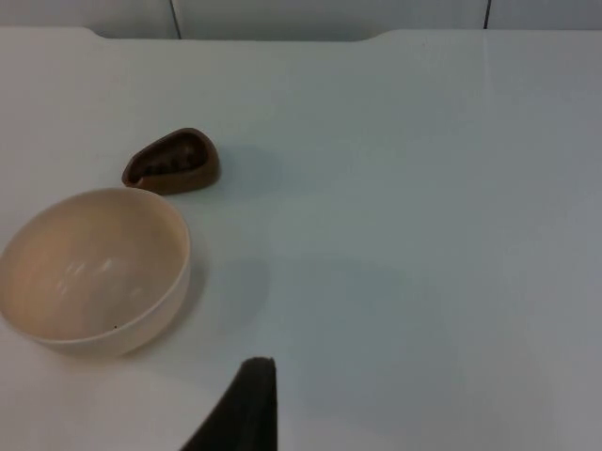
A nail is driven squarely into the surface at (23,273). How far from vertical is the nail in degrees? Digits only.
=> 89
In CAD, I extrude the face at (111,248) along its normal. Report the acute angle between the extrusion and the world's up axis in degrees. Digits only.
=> 67
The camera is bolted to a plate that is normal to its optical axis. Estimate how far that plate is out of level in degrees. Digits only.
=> 42
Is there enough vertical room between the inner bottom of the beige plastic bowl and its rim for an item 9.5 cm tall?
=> nope
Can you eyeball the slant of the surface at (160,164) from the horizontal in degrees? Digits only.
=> 17
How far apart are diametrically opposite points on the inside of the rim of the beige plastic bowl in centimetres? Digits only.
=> 13.6
